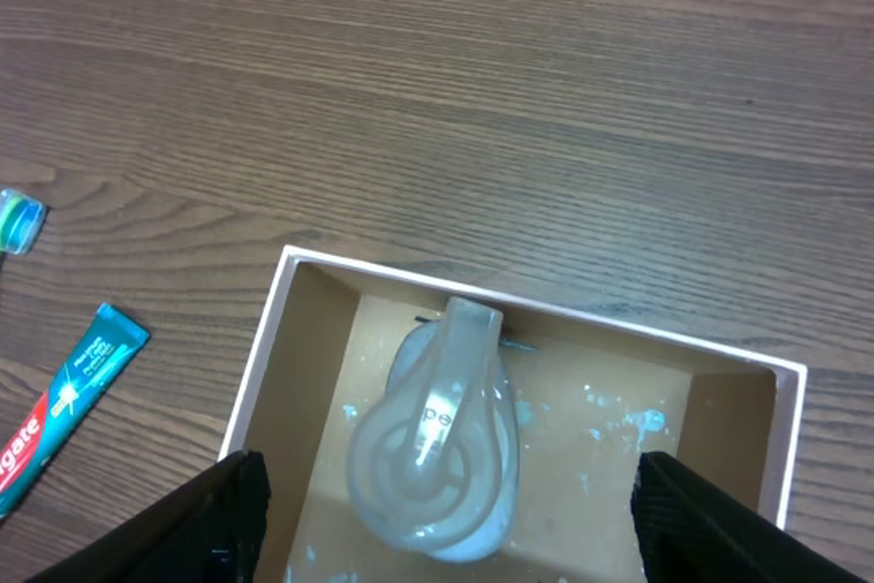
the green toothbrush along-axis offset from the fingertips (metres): 0.236
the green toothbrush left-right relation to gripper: left
